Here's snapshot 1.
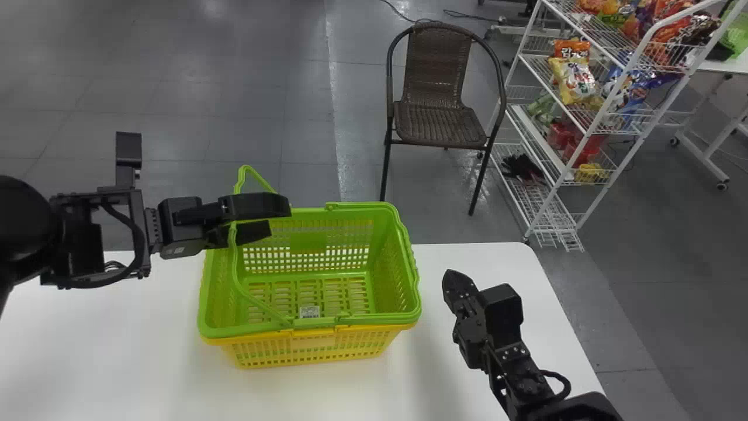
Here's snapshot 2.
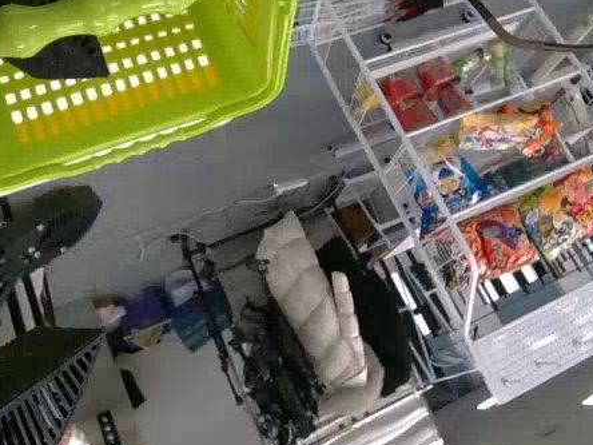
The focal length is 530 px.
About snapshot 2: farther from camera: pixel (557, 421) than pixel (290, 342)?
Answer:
yes
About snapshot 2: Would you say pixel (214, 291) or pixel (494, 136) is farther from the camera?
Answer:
pixel (214, 291)
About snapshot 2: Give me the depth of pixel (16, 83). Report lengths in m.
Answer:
0.42m
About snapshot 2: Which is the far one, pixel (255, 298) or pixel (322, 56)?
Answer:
pixel (255, 298)
